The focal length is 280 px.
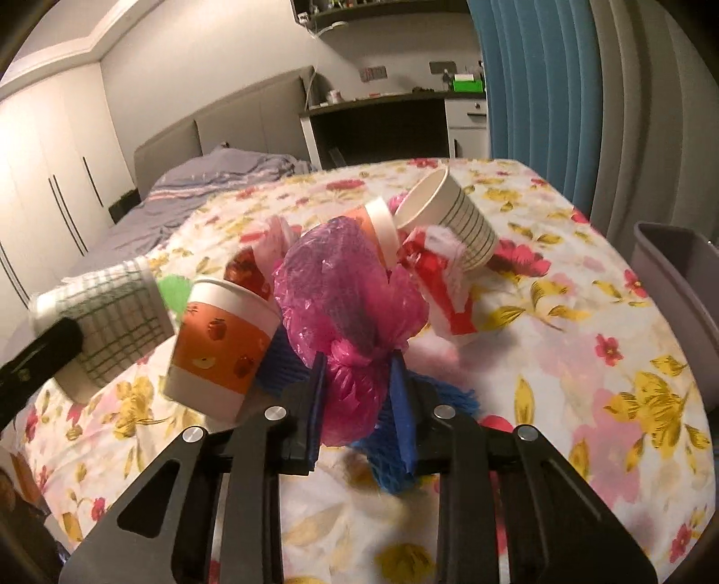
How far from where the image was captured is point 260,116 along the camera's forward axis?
1.412 meters

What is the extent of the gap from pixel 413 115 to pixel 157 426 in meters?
1.530

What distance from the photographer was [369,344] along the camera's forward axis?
0.110 m

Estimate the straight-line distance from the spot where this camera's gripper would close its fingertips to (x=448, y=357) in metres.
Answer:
0.079

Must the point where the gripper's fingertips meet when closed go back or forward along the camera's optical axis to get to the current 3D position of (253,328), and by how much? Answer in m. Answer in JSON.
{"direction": "forward", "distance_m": 0.033}

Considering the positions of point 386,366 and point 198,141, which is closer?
point 386,366

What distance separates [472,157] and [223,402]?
1424 millimetres

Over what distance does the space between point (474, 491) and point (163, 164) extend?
2506 mm

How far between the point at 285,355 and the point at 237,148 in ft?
6.010

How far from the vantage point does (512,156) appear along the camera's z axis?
87.4 cm

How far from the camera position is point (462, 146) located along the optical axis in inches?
45.37

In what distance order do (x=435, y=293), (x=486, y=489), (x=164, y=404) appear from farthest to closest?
(x=164, y=404)
(x=435, y=293)
(x=486, y=489)

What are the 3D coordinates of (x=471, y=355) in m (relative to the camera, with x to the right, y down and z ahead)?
(0.078, 0.042, 0.177)

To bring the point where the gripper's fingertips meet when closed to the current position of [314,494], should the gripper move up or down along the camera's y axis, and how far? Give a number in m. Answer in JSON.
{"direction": "down", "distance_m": 0.075}

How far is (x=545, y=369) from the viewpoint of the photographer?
0.499ft

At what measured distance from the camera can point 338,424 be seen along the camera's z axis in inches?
4.03

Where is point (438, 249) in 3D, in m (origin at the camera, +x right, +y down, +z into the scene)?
(0.045, -0.025, 0.149)

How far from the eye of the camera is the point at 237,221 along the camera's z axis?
470mm

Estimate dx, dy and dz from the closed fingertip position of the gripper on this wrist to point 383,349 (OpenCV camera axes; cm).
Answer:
(1.0, -1.3, -1.5)

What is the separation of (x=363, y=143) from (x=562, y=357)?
1623 mm

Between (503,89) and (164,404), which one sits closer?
(164,404)

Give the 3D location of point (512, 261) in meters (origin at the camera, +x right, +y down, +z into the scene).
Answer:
(0.152, -0.033, 0.244)

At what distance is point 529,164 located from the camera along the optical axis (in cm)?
73.2

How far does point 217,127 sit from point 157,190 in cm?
60.1

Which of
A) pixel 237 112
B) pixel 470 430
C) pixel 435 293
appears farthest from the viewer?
pixel 237 112

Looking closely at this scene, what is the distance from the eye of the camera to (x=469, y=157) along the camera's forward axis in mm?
1178

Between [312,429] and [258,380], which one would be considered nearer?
[312,429]
